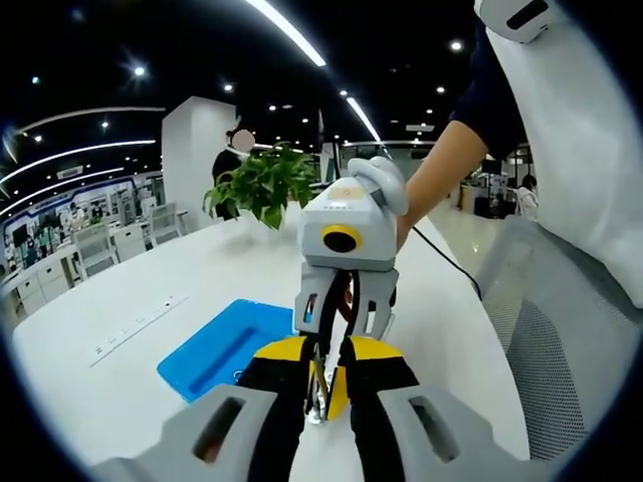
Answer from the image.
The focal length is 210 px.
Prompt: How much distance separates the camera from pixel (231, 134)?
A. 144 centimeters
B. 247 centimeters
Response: A

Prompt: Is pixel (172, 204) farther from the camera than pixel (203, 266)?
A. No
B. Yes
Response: B

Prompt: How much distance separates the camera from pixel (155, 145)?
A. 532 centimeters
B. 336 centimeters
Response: B

